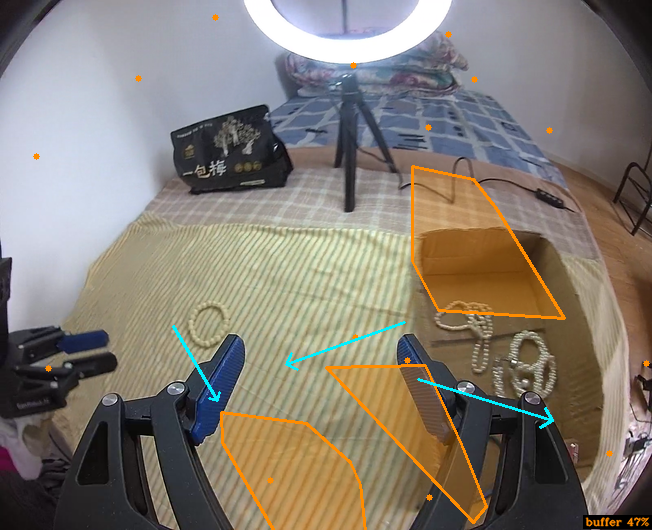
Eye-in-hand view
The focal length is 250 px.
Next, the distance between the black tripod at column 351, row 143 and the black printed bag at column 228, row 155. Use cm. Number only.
22.5
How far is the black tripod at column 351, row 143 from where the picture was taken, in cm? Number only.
31.9
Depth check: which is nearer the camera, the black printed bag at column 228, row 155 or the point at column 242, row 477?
point at column 242, row 477
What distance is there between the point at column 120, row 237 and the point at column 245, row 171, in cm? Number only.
31.4
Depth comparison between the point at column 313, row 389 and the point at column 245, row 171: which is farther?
point at column 245, row 171
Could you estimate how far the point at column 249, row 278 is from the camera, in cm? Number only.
30.2
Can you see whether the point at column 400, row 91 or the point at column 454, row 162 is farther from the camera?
point at column 400, row 91
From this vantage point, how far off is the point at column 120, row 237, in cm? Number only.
41.0
